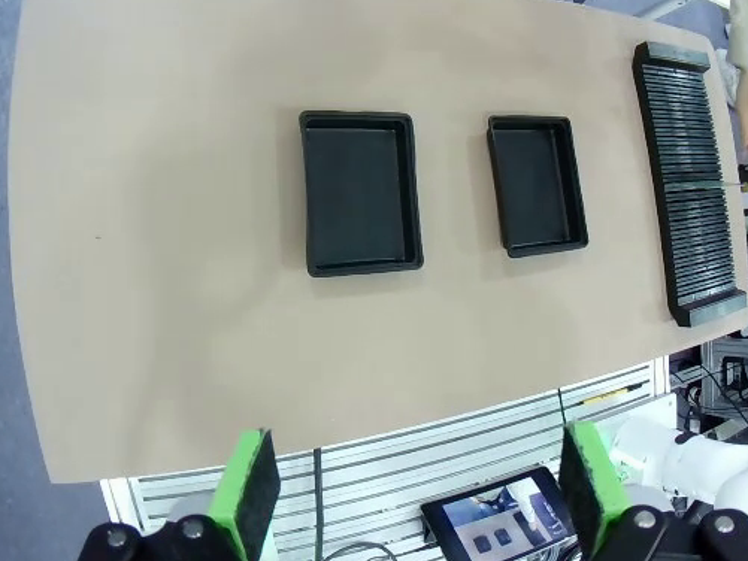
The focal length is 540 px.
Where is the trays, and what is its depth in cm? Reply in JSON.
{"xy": [362, 190], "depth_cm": 64.2}
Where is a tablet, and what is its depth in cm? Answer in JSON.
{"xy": [499, 521], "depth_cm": 79.4}
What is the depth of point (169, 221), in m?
0.555
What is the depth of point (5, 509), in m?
1.103
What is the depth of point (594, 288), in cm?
77.9
